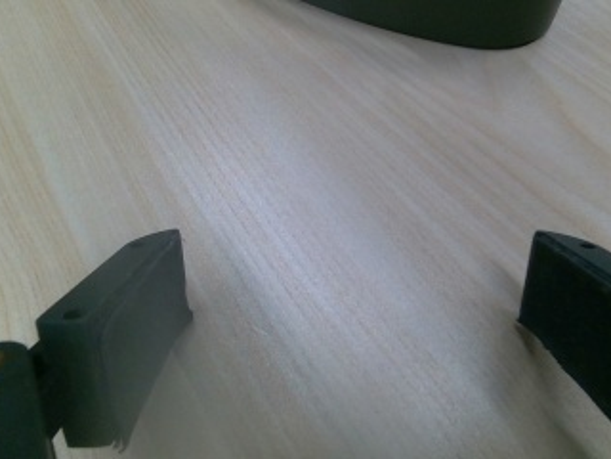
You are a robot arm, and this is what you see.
more distant of pixel (x=577, y=106) / pixel (x=390, y=356):
pixel (x=577, y=106)
pixel (x=296, y=396) camera depth:
9.3 centimeters
pixel (x=4, y=322) observed depth:
10.3 centimeters
distance camera to pixel (x=430, y=35):
14.8 centimeters
Euclidean pixel (x=577, y=106)–pixel (x=4, y=322):
17.7 centimeters
pixel (x=522, y=211) camera distance:
11.4 centimeters
point-to-point distance pixel (x=430, y=35)–pixel (x=296, y=396):
13.0 centimeters
